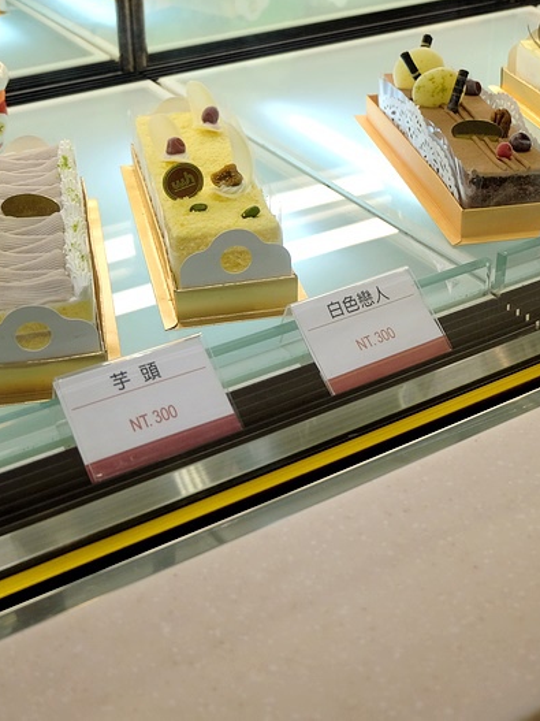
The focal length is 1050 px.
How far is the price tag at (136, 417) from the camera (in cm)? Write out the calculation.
Edges: (70, 432), (220, 379)
Physical size: about 8.3 cm
Size in the image = sqrt((220 - 70)^2 + (432 - 379)^2) = 159 px
Distance = focal length * physical size / size in the image = 1050 * 8.3 / 159 = 54.8 cm
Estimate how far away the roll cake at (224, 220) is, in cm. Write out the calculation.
Edges: (189, 82), (270, 316)
Physical size: about 17.8 cm
Size in the image = sqrt((270 - 189)^2 + (316 - 82)^2) = 248 px
Distance = focal length * physical size / size in the image = 1050 * 17.8 / 248 = 75.4 cm
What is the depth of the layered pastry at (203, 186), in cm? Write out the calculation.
Edges: (191, 83), (256, 281)
Physical size: about 15.6 cm
Size in the image = sqrt((256 - 191)^2 + (281 - 83)^2) = 208 px
Distance = focal length * physical size / size in the image = 1050 * 15.6 / 208 = 78.8 cm
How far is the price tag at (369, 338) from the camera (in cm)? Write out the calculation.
Edges: (308, 351), (428, 305)
Physical size: about 8.0 cm
Size in the image = sqrt((428 - 308)^2 + (351 - 305)^2) = 129 px
Distance = focal length * physical size / size in the image = 1050 * 8.0 / 129 = 65.1 cm
